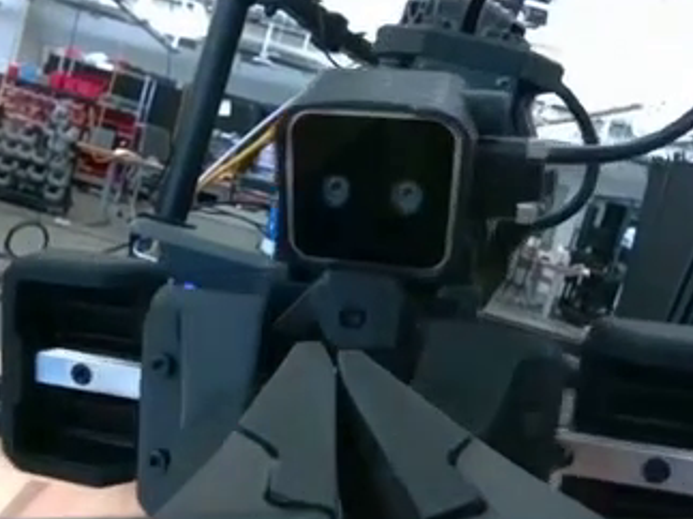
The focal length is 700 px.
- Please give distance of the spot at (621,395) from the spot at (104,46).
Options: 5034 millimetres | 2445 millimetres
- 5034 millimetres
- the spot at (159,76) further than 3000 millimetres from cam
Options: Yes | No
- Yes
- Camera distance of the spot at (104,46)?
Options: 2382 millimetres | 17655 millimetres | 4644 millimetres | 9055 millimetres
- 4644 millimetres
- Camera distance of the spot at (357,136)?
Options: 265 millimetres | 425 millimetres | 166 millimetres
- 166 millimetres
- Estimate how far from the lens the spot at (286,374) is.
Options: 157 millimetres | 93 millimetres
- 93 millimetres
